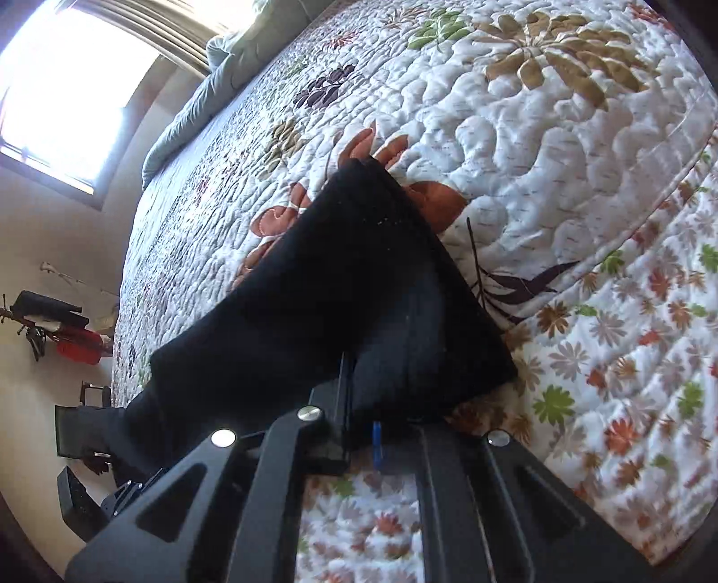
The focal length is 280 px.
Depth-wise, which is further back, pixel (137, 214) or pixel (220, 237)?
Comparing how far pixel (137, 214) and pixel (220, 237) are from the camera, the farther is pixel (137, 214).
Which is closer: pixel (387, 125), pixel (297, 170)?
The nearer to the camera, of pixel (387, 125) and pixel (297, 170), is pixel (387, 125).
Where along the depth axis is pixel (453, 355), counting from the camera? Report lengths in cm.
Pixel (453, 355) lies at roughly 8.1 cm from the camera.
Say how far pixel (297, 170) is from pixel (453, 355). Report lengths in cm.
The segment joining pixel (297, 170) and pixel (453, 355) has a length of 16.6 cm.
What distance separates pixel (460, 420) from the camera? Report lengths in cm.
In this image, the depth of pixel (460, 420) is roughly 9.0 cm.
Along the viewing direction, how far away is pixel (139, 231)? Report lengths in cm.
The camera sees pixel (139, 231) at a depth of 90.3 cm.
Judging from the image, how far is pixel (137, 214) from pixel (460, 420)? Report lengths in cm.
The Euclidean distance from pixel (137, 214) to pixel (460, 420) measures 165.9 cm.
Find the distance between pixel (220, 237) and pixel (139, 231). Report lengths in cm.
Pixel (139, 231) lies at a distance from pixel (220, 237) of about 110.1 cm.
